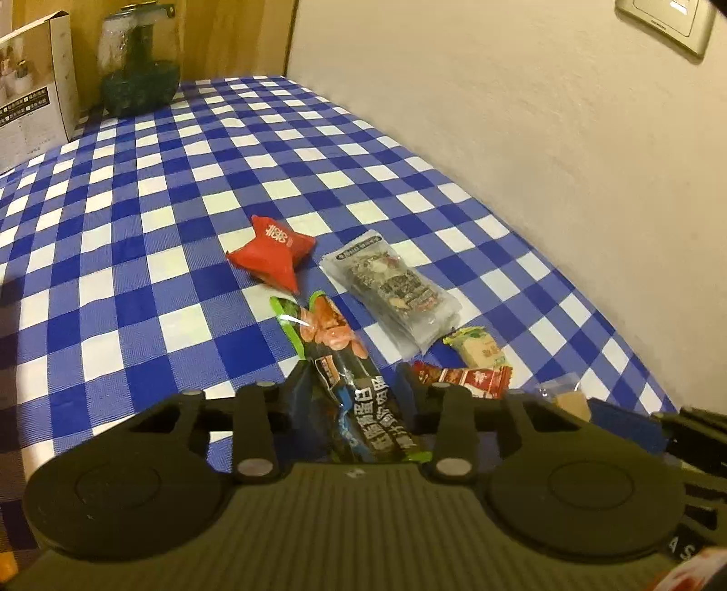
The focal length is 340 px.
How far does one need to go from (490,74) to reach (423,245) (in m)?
0.19

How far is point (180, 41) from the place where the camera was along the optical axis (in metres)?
0.39

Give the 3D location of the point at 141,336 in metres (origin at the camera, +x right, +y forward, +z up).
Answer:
(-0.120, 0.164, -0.027)

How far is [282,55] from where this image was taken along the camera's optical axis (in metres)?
0.52

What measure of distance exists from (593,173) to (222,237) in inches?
11.99

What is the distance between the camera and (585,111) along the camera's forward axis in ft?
0.68

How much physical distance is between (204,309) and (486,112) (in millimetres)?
307

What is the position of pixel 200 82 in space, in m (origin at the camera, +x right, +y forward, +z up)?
(-0.267, 0.466, 0.357)

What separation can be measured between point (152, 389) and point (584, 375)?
27.7 centimetres

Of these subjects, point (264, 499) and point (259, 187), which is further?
point (259, 187)

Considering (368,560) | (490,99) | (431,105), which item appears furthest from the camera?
(431,105)

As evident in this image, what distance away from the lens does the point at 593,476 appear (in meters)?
0.05

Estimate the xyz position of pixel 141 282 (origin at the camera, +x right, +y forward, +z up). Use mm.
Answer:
(-137, 188, 3)

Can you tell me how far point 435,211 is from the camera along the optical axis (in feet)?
0.99

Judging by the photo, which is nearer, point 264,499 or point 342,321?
point 264,499

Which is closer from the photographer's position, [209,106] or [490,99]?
[490,99]

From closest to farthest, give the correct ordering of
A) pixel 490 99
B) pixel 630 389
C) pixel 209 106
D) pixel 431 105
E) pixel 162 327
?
pixel 162 327
pixel 630 389
pixel 490 99
pixel 431 105
pixel 209 106

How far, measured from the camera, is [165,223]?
0.23 meters

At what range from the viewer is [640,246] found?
0.21 meters

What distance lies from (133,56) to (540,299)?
545 mm

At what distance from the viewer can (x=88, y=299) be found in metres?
0.17

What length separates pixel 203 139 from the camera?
32.7cm

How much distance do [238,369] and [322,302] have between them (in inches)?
2.31
